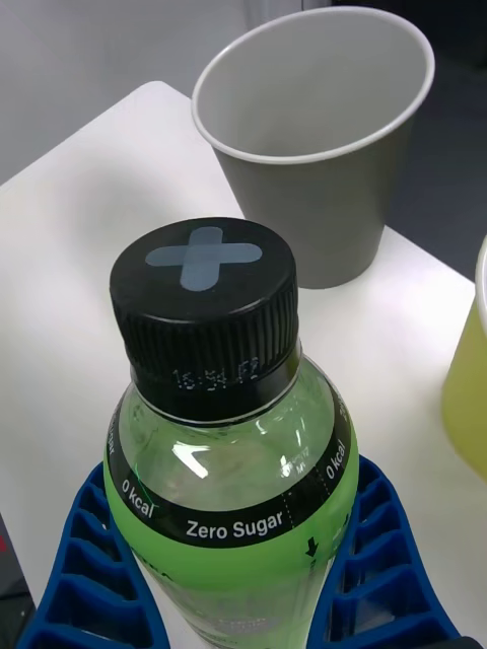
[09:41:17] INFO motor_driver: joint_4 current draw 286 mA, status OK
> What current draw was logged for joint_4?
286 mA
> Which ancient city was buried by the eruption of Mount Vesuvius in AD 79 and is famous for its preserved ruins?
Pompeii
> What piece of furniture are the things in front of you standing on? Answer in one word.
Table
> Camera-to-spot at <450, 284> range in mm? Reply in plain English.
About 472 mm from the camera.
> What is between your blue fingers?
A bottle with a black cap
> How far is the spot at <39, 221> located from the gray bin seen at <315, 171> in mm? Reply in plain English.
Best guess: 574 mm.
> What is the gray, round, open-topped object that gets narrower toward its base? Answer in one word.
Cup
